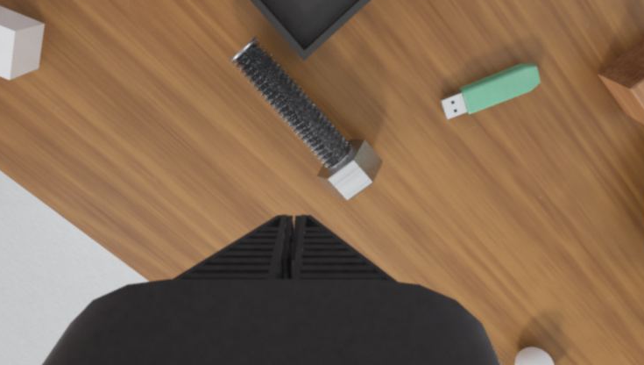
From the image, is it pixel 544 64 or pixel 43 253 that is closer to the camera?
pixel 544 64

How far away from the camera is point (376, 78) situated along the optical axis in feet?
0.85

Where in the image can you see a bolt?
(311, 125)

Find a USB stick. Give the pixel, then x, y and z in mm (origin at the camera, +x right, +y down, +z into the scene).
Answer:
(491, 90), at (94, -50, 252)

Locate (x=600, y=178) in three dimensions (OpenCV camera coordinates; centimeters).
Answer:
(17.3, -0.2, 28.5)

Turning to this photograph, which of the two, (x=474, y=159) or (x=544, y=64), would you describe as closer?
(x=544, y=64)

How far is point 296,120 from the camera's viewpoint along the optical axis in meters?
0.25

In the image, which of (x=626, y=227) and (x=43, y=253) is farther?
(x=43, y=253)

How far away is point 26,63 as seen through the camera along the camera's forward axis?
0.25 metres

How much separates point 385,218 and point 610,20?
16.7cm

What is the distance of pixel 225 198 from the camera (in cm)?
29.7

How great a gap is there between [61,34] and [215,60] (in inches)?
3.32

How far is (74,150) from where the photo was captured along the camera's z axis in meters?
0.28

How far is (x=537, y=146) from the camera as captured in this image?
0.906 ft

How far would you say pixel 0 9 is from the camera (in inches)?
9.55

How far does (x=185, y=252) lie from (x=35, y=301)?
1105 millimetres

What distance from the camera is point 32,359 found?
1.27 metres

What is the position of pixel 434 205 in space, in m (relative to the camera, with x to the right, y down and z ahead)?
(0.072, 0.015, 0.296)

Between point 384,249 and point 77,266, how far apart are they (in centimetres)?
104.8
